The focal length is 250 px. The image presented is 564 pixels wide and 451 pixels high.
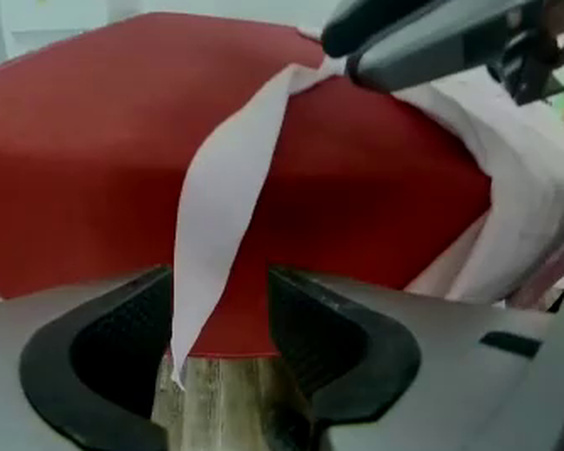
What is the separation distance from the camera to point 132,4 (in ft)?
1.372

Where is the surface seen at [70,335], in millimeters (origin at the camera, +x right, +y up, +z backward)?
(-44, -28, -46)

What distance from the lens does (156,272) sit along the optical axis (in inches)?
3.52

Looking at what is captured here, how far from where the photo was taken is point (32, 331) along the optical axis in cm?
4.2

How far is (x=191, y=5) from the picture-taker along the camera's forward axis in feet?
1.769

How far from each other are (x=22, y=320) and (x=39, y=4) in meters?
0.664

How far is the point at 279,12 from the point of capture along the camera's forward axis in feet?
2.033

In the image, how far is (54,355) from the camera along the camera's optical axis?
0.039m

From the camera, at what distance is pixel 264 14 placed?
0.614 m

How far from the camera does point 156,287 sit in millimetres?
85

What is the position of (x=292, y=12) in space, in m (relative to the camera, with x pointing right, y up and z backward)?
(0.070, 0.653, -0.628)

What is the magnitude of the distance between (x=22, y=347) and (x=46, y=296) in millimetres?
23

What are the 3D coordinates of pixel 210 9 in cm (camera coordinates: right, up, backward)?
(-19.1, 64.4, -56.2)

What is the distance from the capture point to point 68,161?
0.085 meters
